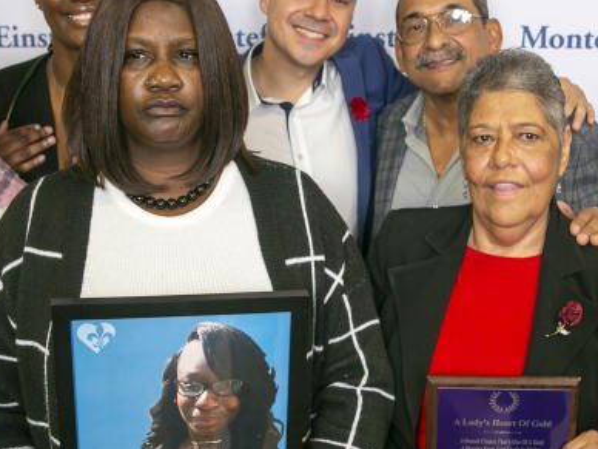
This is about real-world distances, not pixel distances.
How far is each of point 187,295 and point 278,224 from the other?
0.25m

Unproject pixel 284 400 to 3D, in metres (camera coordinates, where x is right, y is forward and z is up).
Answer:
(-0.03, 1.51, -0.34)

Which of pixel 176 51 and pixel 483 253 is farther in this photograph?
pixel 483 253

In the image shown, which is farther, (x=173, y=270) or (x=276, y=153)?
(x=276, y=153)

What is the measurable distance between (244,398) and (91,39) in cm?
72

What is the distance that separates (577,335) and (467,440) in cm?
33

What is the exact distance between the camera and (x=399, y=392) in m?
1.76

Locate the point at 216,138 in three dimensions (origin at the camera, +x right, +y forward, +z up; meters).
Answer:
(-0.16, 1.53, 0.16)

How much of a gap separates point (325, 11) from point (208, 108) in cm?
102

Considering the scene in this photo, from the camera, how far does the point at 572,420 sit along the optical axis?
157 cm

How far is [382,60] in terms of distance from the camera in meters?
2.64

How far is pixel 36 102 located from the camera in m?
2.56

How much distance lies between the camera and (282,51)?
2461mm

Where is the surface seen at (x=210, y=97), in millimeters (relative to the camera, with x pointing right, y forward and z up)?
(-166, 1497, 236)

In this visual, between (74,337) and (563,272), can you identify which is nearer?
(74,337)

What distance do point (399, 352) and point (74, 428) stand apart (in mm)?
712

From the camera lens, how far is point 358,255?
1.67m

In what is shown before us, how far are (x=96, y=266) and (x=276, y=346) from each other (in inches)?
14.7

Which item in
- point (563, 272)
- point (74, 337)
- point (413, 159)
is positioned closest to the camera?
point (74, 337)

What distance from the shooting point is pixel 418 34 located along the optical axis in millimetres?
2317

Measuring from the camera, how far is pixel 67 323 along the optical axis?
1387 millimetres

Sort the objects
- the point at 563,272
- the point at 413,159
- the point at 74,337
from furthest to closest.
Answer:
the point at 413,159
the point at 563,272
the point at 74,337

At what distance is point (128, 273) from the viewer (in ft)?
4.89
